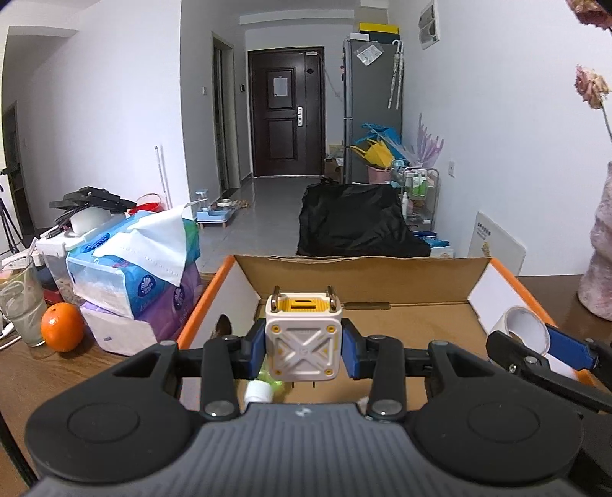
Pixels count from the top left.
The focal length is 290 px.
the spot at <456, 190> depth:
145.2 cm
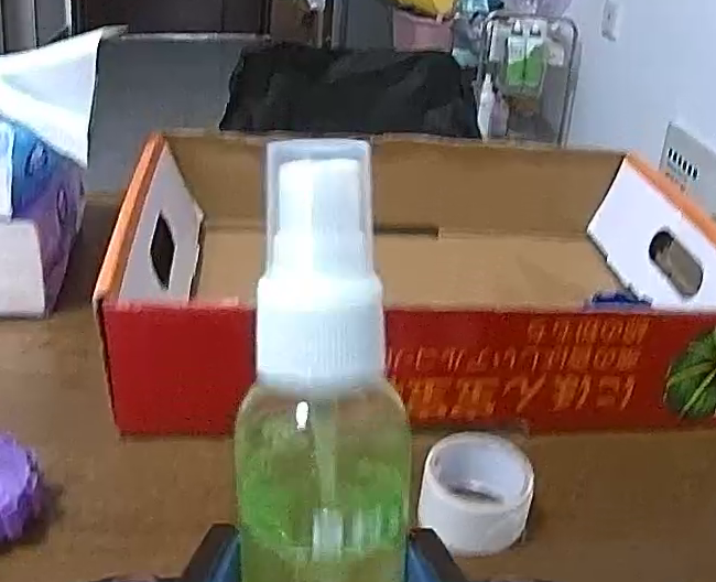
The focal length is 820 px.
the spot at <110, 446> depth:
35.4 cm
